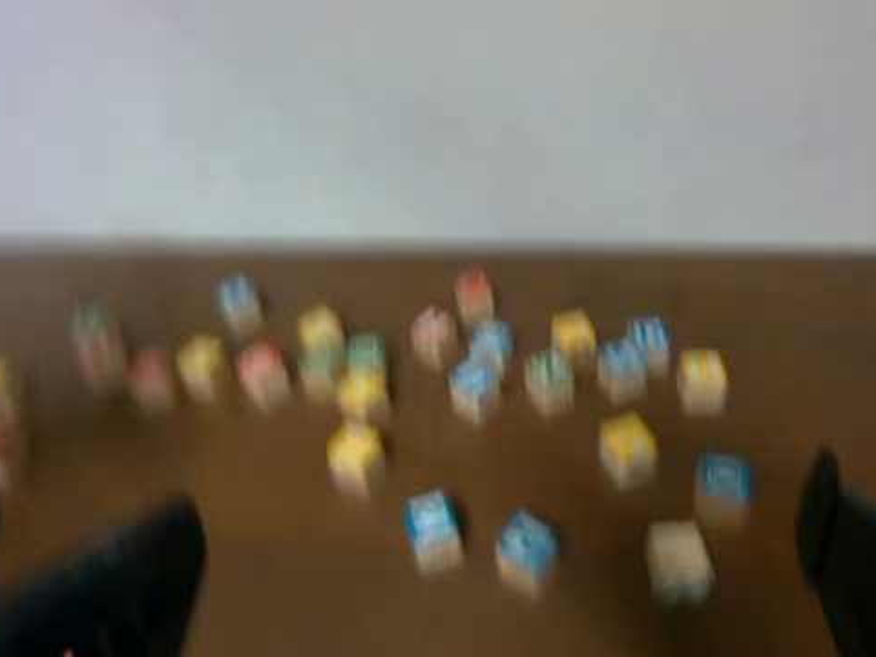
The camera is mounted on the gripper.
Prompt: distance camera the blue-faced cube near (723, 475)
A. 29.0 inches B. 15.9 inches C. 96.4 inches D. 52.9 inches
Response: B. 15.9 inches

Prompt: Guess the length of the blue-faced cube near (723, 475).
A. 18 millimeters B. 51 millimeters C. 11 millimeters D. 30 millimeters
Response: B. 51 millimeters

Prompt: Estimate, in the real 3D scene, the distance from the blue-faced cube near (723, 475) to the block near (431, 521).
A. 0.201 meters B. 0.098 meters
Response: A. 0.201 meters

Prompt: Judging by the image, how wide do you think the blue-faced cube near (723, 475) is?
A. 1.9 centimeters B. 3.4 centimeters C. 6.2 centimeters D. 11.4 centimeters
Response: B. 3.4 centimeters

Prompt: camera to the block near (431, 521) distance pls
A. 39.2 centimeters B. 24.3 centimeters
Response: A. 39.2 centimeters

